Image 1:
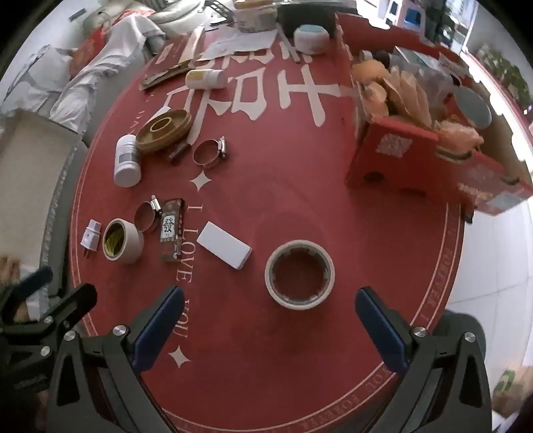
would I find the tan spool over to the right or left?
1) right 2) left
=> 2) left
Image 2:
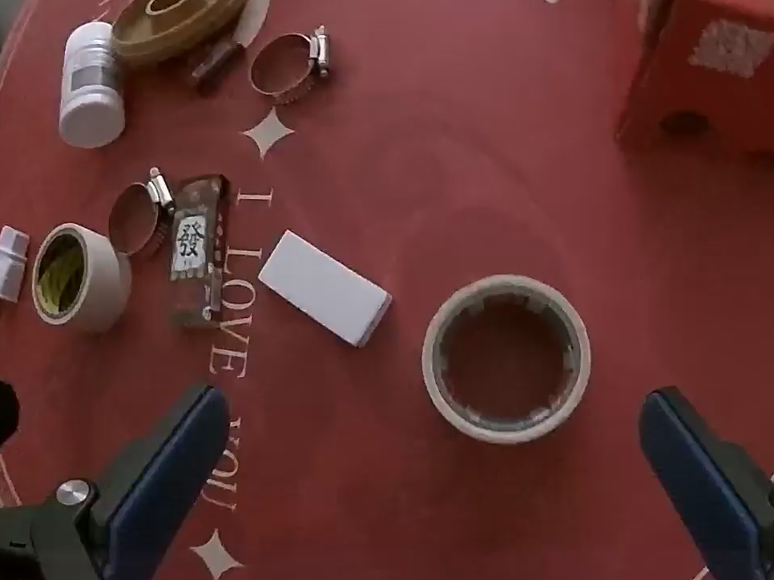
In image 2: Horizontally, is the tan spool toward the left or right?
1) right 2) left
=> 2) left
